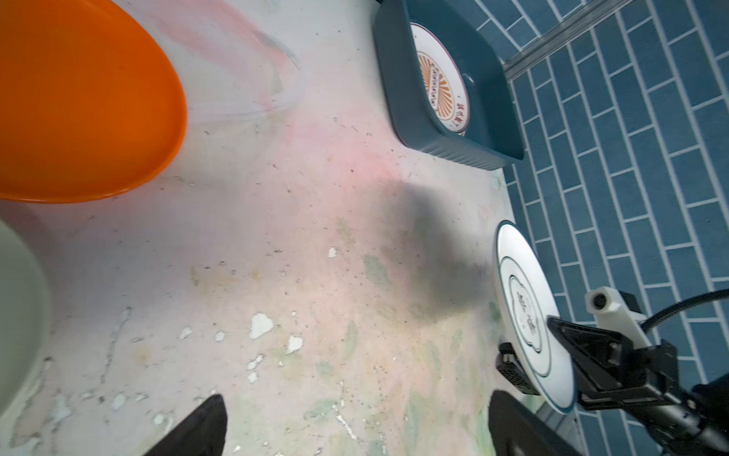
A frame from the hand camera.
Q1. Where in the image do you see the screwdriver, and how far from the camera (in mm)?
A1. screwdriver not found

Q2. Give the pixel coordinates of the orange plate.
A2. [66, 103]

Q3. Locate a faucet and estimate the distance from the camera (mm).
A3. faucet not found

